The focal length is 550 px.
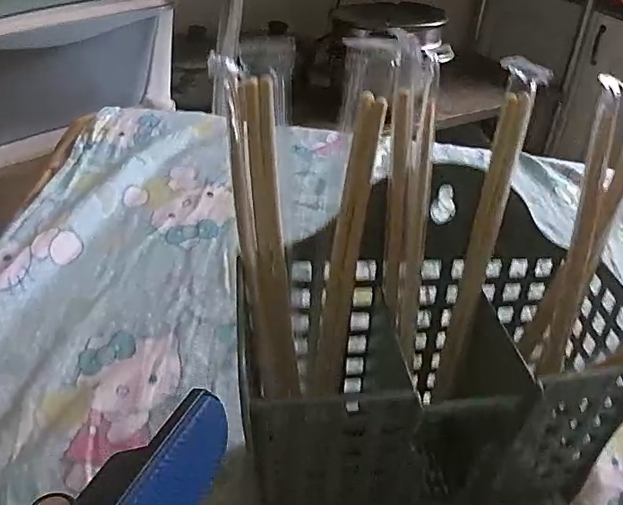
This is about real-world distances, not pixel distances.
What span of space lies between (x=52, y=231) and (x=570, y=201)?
507 mm

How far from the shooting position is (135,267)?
1.314ft

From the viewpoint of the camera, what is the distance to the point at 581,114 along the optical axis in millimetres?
1453

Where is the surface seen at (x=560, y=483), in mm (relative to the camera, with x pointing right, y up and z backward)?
(126, -124, -252)

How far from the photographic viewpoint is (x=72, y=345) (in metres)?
0.33

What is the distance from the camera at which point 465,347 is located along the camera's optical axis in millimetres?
256

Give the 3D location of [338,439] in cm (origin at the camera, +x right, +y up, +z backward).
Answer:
(0.8, -6.9, -19.7)

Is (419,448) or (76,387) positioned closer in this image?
(419,448)

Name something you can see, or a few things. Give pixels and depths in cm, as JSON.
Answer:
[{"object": "dark green perforated utensil holder", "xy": [443, 421], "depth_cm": 19.9}]

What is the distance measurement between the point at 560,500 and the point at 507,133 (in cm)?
19.6

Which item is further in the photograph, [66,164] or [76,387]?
[66,164]

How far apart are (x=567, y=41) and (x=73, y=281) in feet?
4.93

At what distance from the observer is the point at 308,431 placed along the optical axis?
0.19 m

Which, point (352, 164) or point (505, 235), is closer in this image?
point (352, 164)

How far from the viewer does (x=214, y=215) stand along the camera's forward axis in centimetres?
46.5

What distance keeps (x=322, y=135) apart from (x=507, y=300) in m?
0.40

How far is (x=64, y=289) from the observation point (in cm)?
36.9

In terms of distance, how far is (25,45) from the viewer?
53.6 centimetres
